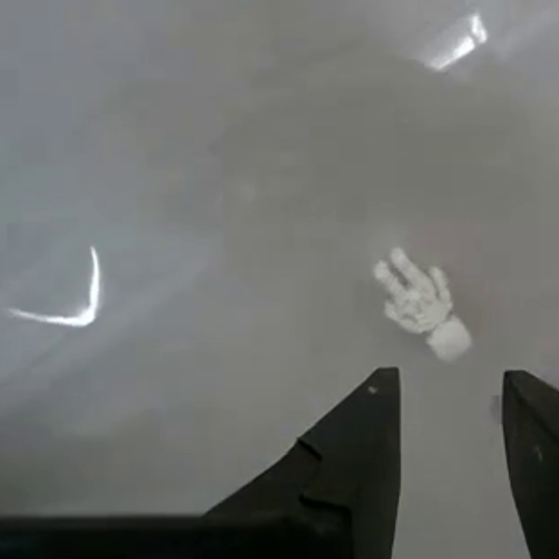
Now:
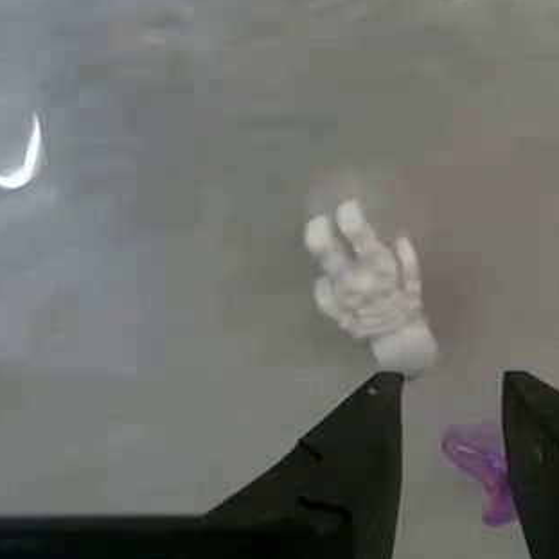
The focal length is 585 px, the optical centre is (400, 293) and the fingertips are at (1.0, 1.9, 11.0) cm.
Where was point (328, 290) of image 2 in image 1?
[391, 306]
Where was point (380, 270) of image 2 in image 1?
[422, 287]
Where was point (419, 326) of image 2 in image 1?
[455, 321]
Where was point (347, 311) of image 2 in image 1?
[407, 317]
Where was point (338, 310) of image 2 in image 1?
[400, 317]
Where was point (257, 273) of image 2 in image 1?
[331, 308]
